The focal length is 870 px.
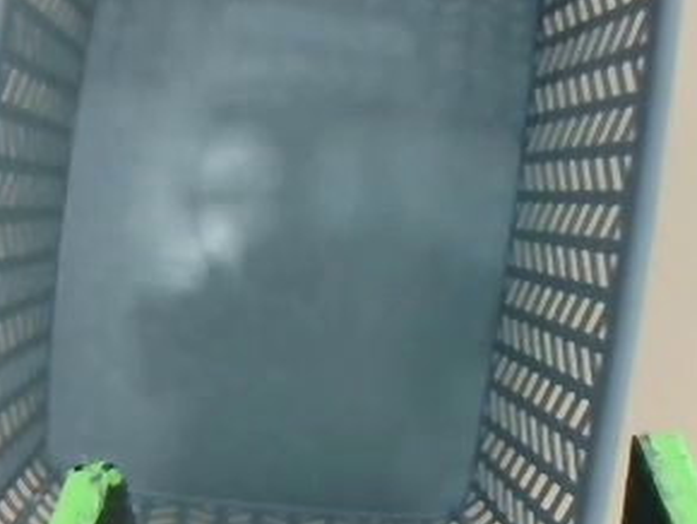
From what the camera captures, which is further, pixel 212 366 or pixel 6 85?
pixel 212 366

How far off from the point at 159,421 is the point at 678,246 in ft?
0.923

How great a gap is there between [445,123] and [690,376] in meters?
0.192

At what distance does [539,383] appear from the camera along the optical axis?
37.0 centimetres

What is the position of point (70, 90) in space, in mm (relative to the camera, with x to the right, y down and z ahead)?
(-124, -76, 372)

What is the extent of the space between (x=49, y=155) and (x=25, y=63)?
0.060 metres

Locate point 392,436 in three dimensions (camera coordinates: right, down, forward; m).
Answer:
(0.021, 0.085, 0.421)

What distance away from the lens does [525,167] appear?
0.418 metres

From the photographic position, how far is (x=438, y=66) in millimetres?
416

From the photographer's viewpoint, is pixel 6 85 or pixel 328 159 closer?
pixel 6 85

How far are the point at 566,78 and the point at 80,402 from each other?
0.893 feet

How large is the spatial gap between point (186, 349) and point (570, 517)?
0.191 meters

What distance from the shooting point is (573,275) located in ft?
1.144

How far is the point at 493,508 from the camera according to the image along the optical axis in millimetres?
400

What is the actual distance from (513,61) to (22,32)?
0.785ft

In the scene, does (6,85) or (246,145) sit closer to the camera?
(6,85)

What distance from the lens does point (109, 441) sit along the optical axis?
0.401 meters

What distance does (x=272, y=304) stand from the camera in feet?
1.344

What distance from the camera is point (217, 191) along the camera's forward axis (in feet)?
1.326

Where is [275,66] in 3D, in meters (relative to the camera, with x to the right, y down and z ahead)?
(-0.035, -0.093, 0.407)

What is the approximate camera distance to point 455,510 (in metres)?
0.427
